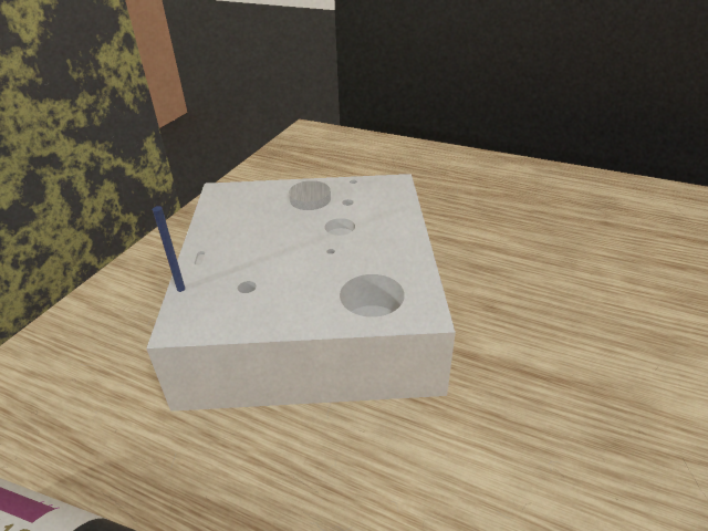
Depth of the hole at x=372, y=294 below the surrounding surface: 1.2 inches
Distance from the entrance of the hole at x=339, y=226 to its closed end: 0.4 inches
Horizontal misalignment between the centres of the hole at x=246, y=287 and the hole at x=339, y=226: 4.0 inches
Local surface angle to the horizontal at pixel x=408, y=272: 0 deg
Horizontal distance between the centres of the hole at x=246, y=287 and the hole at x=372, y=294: 3.6 inches
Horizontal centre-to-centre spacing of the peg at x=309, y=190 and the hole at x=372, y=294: 5.6 inches
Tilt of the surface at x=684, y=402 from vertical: 90 deg
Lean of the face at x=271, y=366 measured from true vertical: 0 deg
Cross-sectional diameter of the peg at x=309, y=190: 1.5 inches
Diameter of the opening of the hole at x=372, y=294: 1.8 inches
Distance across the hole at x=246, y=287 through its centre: 0.5 inches
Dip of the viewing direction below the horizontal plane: 38 deg
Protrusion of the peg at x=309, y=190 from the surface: 0.3 inches
